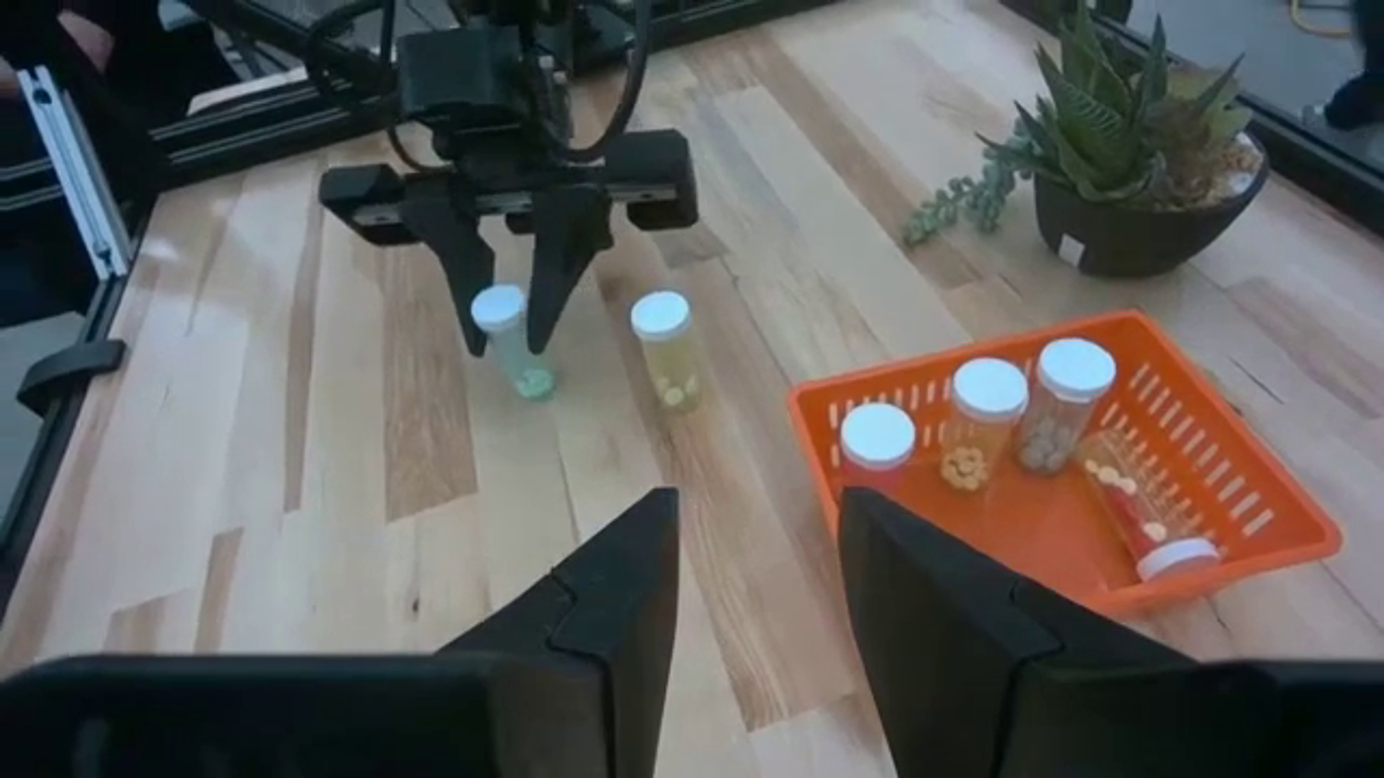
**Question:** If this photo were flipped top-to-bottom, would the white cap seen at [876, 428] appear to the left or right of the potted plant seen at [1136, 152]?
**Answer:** Left.

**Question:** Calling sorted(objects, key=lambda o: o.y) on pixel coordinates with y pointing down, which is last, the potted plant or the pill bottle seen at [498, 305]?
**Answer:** The pill bottle.

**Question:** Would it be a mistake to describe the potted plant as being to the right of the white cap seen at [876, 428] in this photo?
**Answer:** No.

